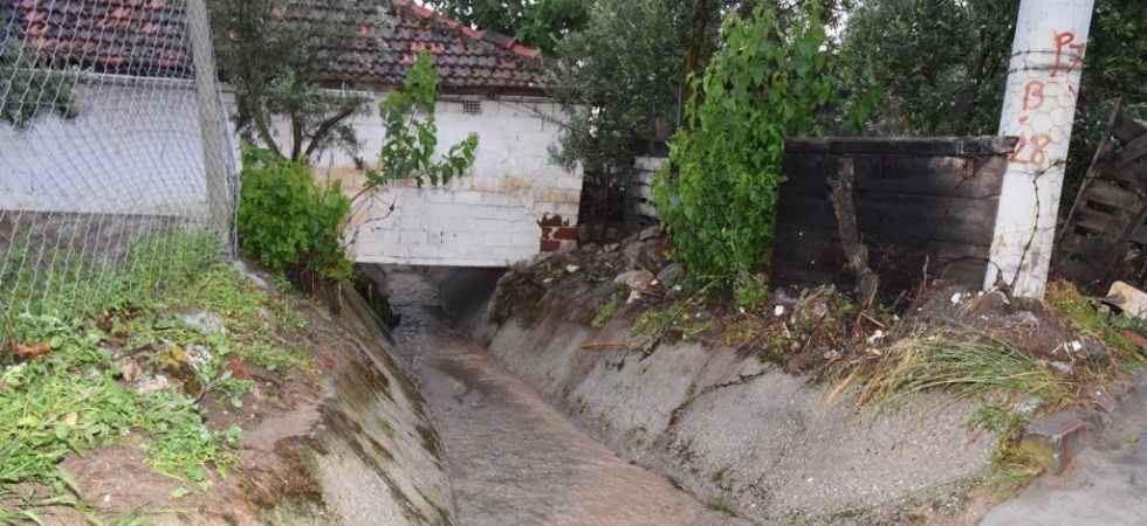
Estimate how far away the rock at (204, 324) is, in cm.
537.5
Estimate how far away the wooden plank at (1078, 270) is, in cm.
596.5
